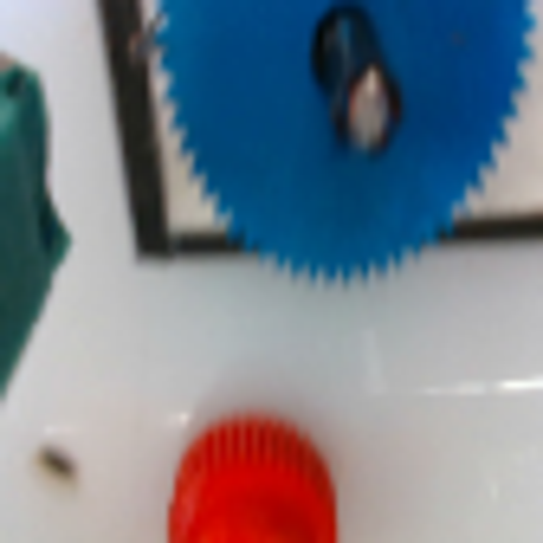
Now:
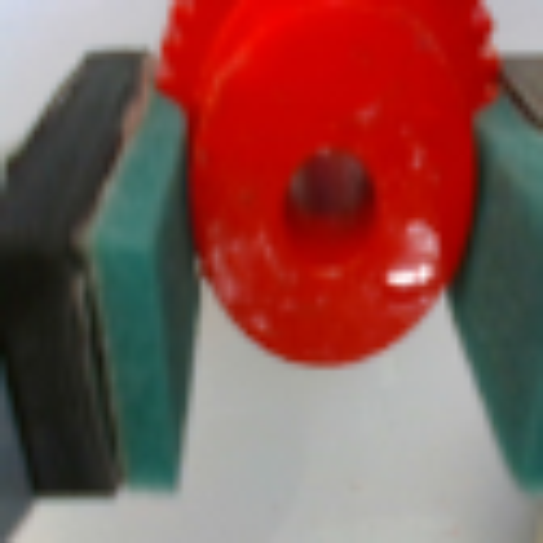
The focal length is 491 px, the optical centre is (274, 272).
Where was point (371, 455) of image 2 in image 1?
[333, 432]
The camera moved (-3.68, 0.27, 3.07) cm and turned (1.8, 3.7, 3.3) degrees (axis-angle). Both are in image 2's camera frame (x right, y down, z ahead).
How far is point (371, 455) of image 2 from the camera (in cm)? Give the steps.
In image 1: (333, 432)
Lens distortion: too large to triangulate
Depth ~ 30.5 cm
